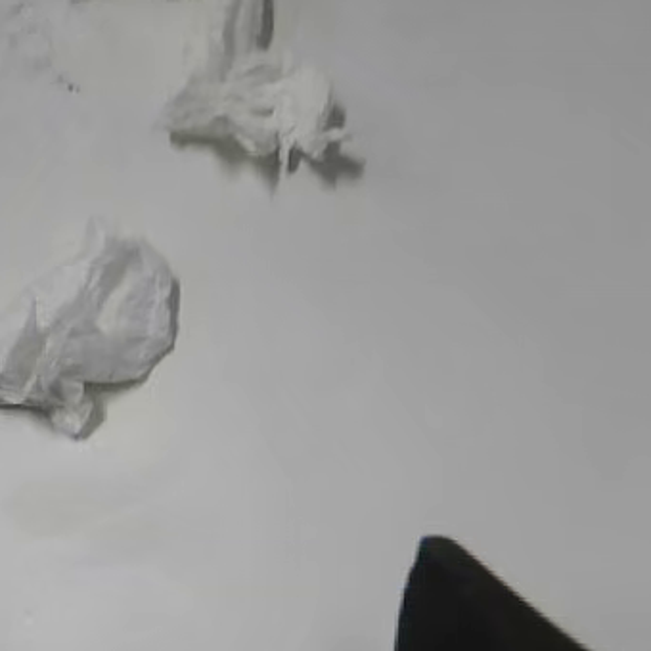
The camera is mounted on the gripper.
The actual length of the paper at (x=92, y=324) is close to 6.7 centimetres.
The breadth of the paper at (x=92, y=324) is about 4.0 centimetres.
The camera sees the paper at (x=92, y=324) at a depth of 28.4 centimetres.
